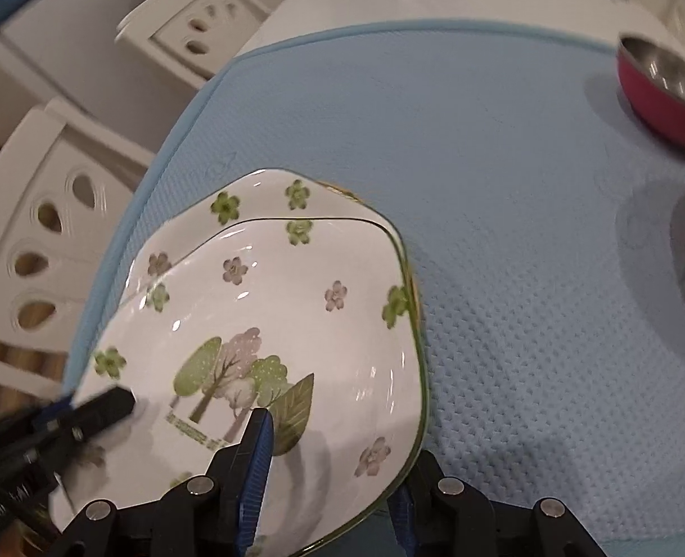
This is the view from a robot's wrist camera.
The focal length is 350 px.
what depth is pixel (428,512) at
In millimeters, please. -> about 67 mm
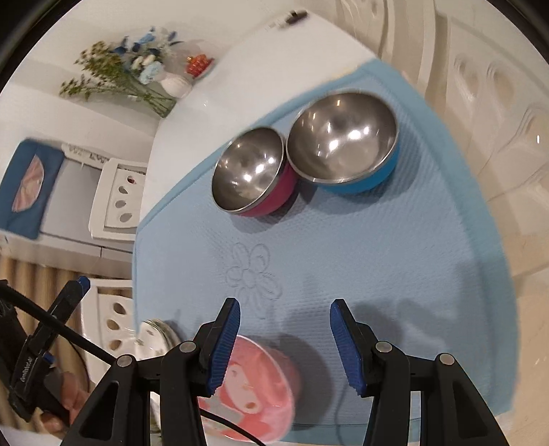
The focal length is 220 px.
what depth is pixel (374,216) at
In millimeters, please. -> about 222 mm
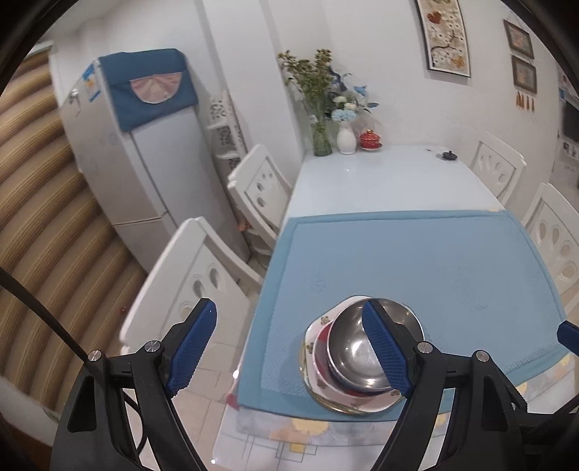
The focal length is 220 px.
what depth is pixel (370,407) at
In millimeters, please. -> about 214 mm
